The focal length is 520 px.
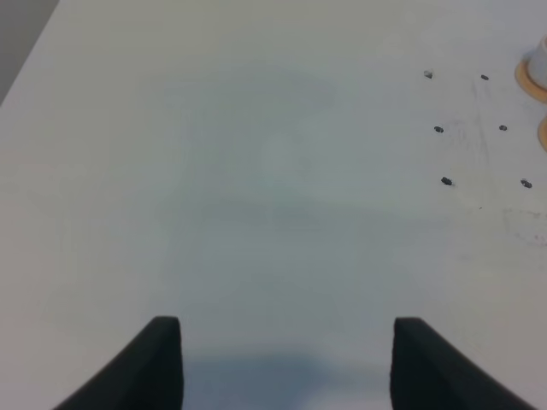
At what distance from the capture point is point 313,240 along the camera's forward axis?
34.6cm

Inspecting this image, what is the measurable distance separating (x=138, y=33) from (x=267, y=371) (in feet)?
1.091

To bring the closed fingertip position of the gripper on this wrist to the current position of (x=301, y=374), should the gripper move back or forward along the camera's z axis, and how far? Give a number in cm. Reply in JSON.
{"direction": "forward", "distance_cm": 16.5}

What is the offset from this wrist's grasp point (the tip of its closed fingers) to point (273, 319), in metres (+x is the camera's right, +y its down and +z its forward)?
(-0.006, 0.036, 0.185)

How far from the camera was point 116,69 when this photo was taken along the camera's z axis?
1.445 feet

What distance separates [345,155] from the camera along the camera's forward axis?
39.6cm

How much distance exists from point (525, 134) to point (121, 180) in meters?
0.318

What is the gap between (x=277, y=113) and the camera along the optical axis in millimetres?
420

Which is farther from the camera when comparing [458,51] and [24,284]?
[458,51]

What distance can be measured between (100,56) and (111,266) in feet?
0.704

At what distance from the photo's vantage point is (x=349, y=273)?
33.1 cm

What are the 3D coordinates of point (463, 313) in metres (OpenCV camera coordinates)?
(0.113, 0.065, 0.319)

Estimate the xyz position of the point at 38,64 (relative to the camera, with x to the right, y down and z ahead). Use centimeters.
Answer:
(-20.0, -12.0, 43.8)

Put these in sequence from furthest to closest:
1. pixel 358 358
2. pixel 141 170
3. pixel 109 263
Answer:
pixel 141 170
pixel 109 263
pixel 358 358

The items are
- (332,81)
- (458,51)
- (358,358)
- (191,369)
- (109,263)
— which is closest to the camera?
(191,369)

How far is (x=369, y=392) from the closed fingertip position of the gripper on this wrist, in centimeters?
18.2

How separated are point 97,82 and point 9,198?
129 millimetres

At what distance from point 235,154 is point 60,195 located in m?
0.125

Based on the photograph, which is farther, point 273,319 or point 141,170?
point 141,170

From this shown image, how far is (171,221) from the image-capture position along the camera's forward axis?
34.7 cm

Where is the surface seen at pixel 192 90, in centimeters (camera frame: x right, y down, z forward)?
(-7.1, -9.7, 43.1)

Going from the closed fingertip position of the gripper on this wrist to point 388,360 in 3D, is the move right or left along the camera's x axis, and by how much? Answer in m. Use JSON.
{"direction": "right", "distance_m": 0.020}

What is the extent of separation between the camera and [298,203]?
36.4 cm

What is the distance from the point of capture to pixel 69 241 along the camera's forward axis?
1.091ft

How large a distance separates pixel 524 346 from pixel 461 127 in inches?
7.37

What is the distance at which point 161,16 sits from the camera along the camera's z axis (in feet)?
1.615

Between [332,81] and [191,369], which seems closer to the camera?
[191,369]
